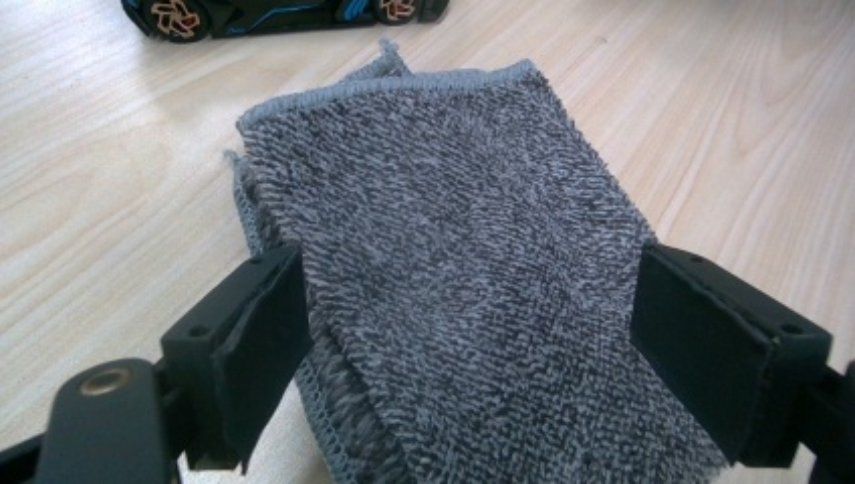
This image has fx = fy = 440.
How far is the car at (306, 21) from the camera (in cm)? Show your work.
Real size ≈ 12.6 cm
Opposite edges: (134, 21), (436, 21)
Apparent size = 436 − 134 = 302 px
Distance from the camera = focal length × real size / apparent size = 440 × 12.6 / 302 = 18.4 cm
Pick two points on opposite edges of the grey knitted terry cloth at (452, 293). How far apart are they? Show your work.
Real size ≈ 10.6 cm
Opposite edges: (316, 339), (649, 228)
Apparent size = √((649 − 316)² + (339 − 228)²) = 351 px
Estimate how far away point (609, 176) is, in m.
0.146
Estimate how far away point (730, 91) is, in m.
0.207
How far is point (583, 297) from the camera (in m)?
0.128
